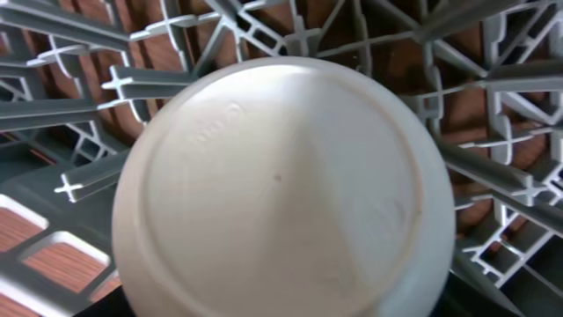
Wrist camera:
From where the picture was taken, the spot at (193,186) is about 70 mm away.
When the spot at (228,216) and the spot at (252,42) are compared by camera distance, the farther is the spot at (252,42).
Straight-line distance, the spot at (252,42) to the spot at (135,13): 85 mm.
